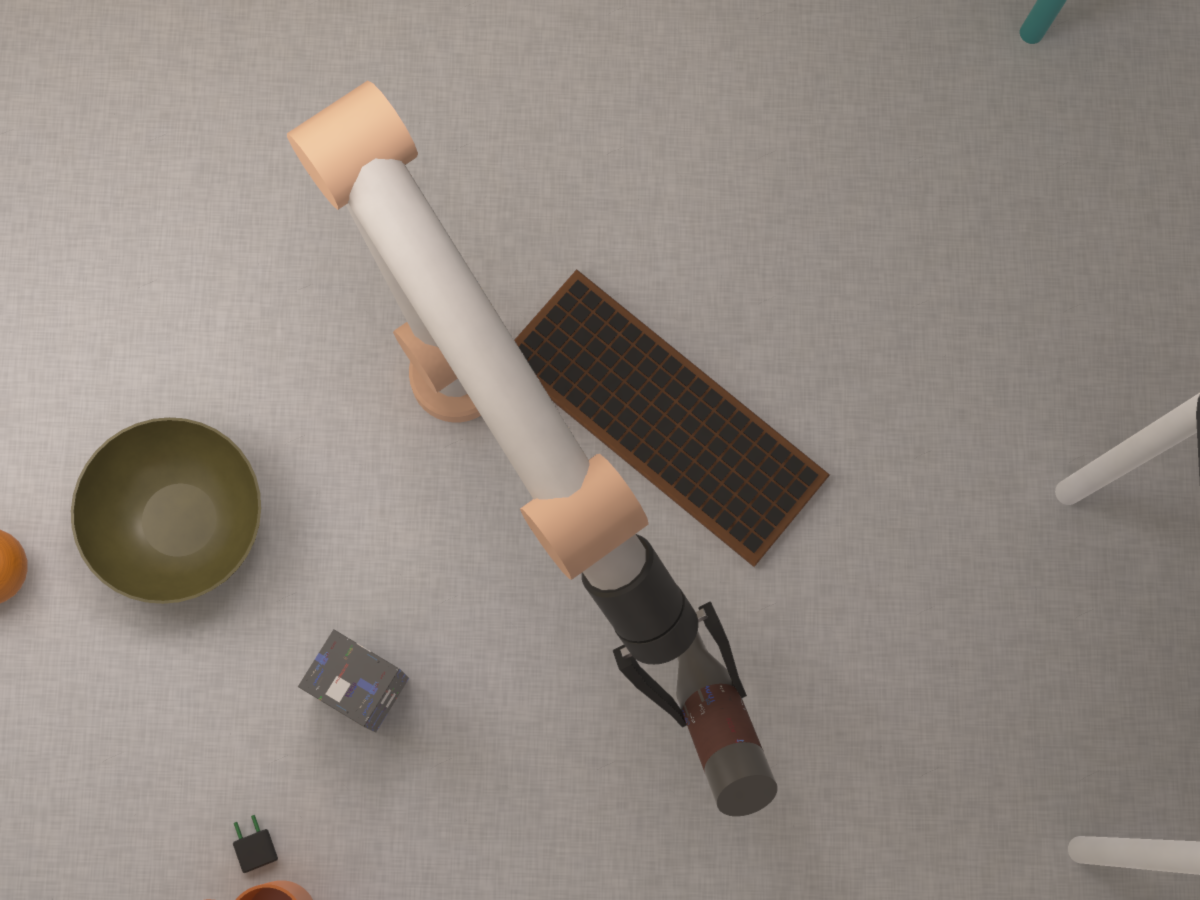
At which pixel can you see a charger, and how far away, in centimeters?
(254,848), 179.4 centimeters

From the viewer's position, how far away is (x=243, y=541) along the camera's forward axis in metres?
1.842

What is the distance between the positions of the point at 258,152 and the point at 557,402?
0.442 metres

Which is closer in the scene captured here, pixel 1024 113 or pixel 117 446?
pixel 117 446

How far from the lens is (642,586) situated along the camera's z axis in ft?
5.076

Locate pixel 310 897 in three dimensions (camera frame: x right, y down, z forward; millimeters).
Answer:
(-296, 457, 1791)

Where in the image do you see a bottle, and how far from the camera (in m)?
(723,734), 1.665 m

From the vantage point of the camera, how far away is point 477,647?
1857mm

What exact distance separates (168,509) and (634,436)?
50.5 cm

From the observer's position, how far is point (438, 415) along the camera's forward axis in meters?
1.882

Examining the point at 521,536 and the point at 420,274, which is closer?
the point at 420,274

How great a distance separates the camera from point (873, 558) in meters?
1.889

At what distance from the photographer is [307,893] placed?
1.791 meters

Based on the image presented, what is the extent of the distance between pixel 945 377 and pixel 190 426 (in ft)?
2.682

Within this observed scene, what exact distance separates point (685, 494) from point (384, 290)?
1.318 ft

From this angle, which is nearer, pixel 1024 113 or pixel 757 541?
pixel 757 541

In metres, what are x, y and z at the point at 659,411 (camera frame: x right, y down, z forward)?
(0.065, -0.042, 1.900)

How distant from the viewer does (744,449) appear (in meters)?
1.892

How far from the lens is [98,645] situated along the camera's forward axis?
1.845m
